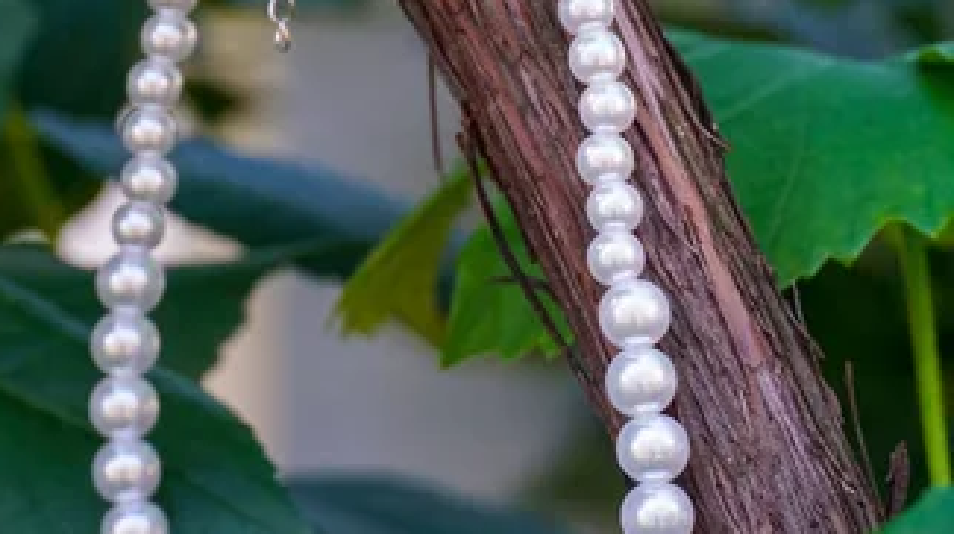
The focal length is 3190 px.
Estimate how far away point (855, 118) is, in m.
0.453
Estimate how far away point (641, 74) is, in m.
0.421
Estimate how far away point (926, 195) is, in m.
0.436
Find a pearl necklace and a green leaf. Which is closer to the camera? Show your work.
Pearl necklace: at (632, 388), depth ≈ 41.4 cm
Green leaf: at (406, 268), depth ≈ 52.6 cm
Depths: 41.4 < 52.6
Closer to the camera: pearl necklace
